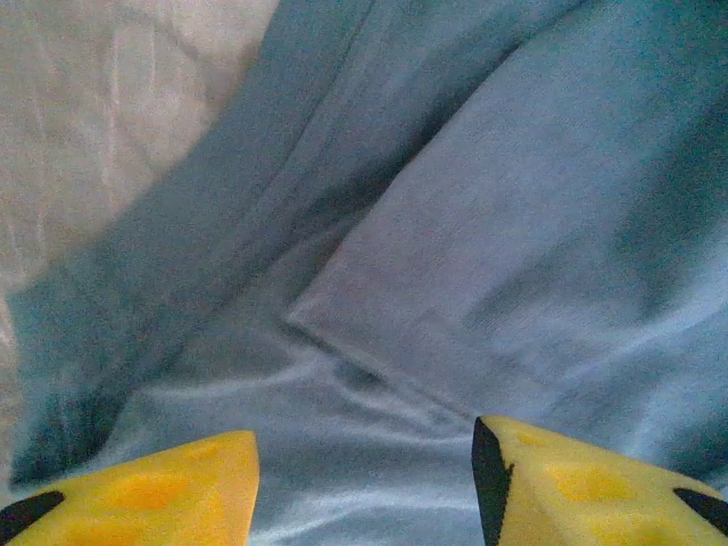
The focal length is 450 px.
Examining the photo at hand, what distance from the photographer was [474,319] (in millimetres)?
133

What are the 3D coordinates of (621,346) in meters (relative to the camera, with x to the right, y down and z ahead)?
(0.087, 0.024, 0.147)

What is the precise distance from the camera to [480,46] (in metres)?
0.106

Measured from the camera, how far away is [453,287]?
0.127 metres

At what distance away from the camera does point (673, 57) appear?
0.377ft

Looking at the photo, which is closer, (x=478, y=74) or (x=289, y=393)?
(x=478, y=74)

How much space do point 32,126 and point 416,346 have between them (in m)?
0.109

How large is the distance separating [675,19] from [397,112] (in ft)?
0.244

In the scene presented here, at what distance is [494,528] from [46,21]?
0.427ft

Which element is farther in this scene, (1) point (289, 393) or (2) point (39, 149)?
(1) point (289, 393)

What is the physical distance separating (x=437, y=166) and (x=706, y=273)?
92 millimetres

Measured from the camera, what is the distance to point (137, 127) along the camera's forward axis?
9.9 cm

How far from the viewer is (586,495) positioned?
7.0cm

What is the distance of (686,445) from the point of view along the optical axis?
6.43 inches

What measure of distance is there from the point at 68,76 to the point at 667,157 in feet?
0.497

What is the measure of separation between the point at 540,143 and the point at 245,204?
0.078m

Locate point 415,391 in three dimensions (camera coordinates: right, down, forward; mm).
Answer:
(18, 36, 138)

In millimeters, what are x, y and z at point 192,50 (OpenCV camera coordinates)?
(-36, -48, 96)

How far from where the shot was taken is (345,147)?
0.108 meters

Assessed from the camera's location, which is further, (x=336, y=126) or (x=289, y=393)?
(x=289, y=393)

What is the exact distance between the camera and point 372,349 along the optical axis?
0.426 feet
